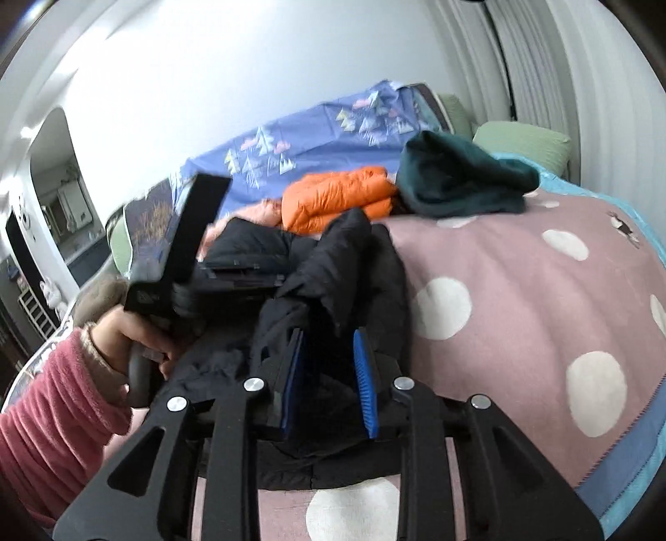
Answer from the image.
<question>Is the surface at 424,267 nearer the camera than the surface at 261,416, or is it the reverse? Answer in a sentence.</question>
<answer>The nearer to the camera, of the surface at 424,267 and the surface at 261,416, is the surface at 261,416.</answer>
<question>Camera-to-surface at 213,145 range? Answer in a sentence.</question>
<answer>The surface at 213,145 appears at a camera distance of 122.3 centimeters.</answer>
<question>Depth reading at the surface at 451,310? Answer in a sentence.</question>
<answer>Relative to the camera, the surface at 451,310 sits at a depth of 21.6 centimeters.</answer>
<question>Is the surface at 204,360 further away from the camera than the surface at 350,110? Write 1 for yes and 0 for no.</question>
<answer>0</answer>
